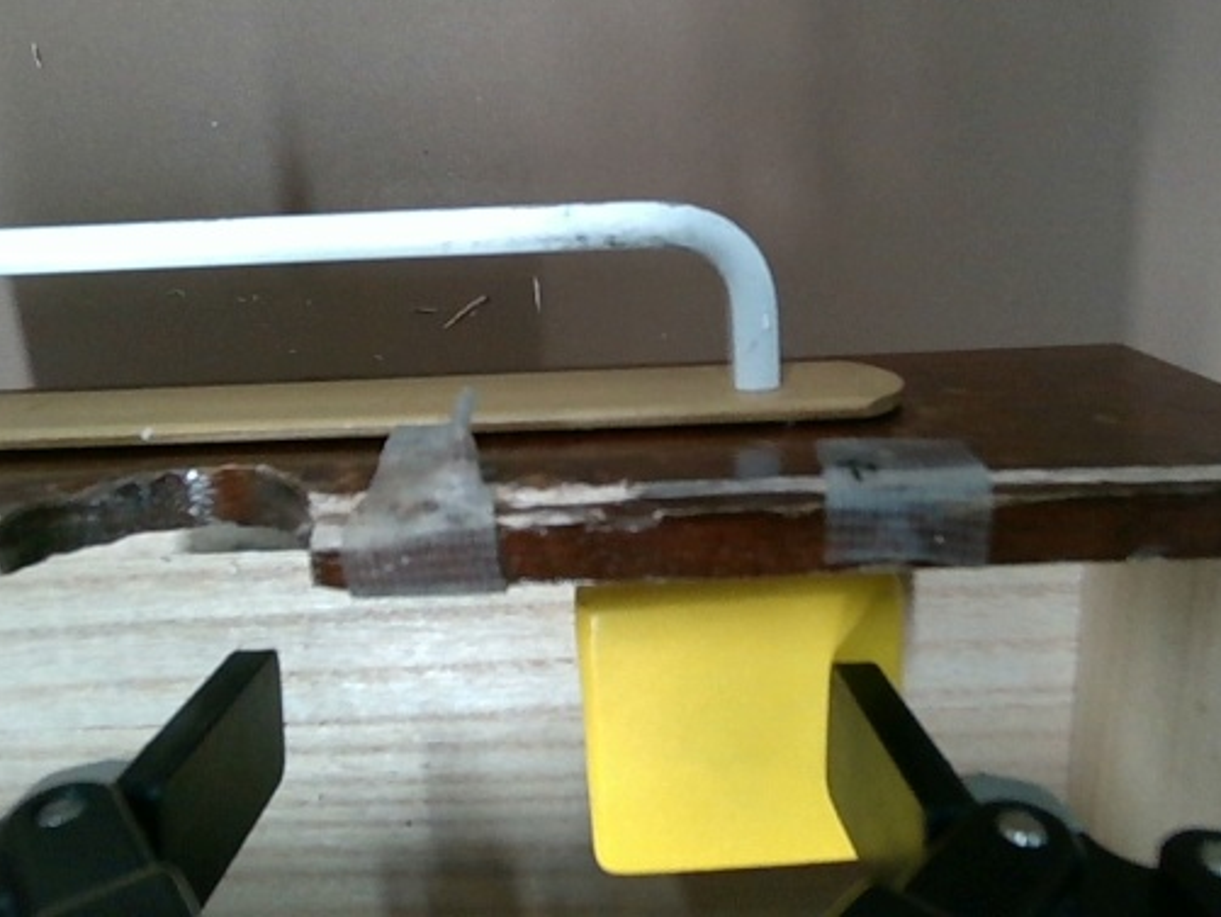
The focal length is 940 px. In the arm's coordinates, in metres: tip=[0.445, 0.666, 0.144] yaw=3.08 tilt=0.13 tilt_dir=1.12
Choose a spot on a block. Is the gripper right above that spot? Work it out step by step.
Block: pixel (721, 723)
Spot straight below the gripper: (566, 679)
Gap right in the image ≈ 0.026 m
Gap up in the image ≈ 0.001 m
Image right, in the arm's axes = (cos(yaw), sin(yaw)) = (cos(3.08), sin(3.08)) = (-0.998, 0.062)
Image up, in the arm's axes = (-sin(yaw), cos(yaw)) = (-0.062, -0.998)
Move = gap right * image right + gap up * image up = 0.026 * (-0.998, 0.062) + 0.001 * (-0.062, -0.998) = (-0.026, 0.001) m
New position = tip + move = (0.445, 0.666) + (-0.026, 0.001) = (0.419, 0.667) m
Length of the move = sqrt((-0.026)^2 + 0.001^2) = 0.026 m
Lined up (within 0.02 m)? 0.026 >= 0.02, so no
